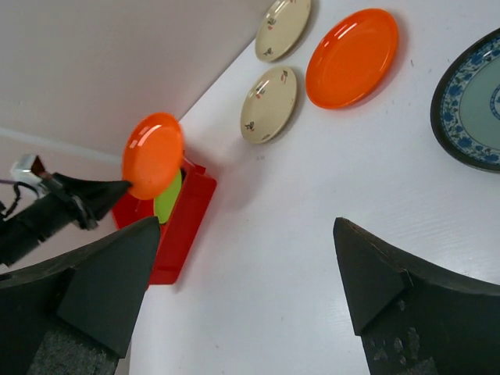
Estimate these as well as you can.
Operator: Does sliding the dark teal patterned plate near <466, 101> across to the orange plate near <151, 160> bring it closer to the camera or take it farther from the camera?
Robot: Farther.
Operator: Moving the orange plate near <151, 160> horizontally to reach the dark teal patterned plate near <466, 101>: right or left?
Robot: Right.
Operator: Which direction in the image, down or up, should the orange plate near <151, 160> be moved toward the dark teal patterned plate near <466, 101>?
Robot: Up.
